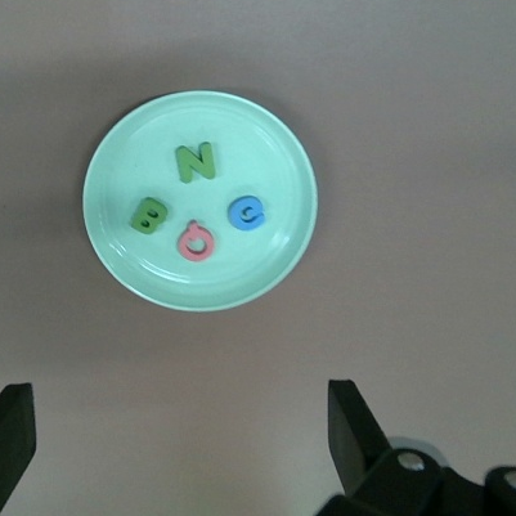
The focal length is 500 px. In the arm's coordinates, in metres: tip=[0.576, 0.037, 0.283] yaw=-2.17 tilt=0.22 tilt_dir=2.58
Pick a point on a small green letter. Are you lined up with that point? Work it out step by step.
Small green letter: at (189, 162)
Going straight down, the gripper lands at: (194, 170)
Error right in the image ≈ -0.003 m
Error up in the image ≈ 0.008 m
Image right, in the arm's axes = (cos(yaw), sin(yaw)) = (cos(-2.17), sin(-2.17)) = (-0.564, -0.826)
Image up, in the arm's axes = (-sin(yaw), cos(yaw)) = (0.826, -0.564)
Move = error right × image right + error up × image up = -0.003 × (-0.564, -0.826) + 0.008 × (0.826, -0.564) = (0.008, -0.002) m
Goal = tip + move = (0.576, 0.037) + (0.008, -0.002) = (0.584, 0.035) m
Distance to move = √(0.008² + (-0.002)²) = 0.008 m
Lined up (within 0.02 m)? 0.008 < 0.02, so yes
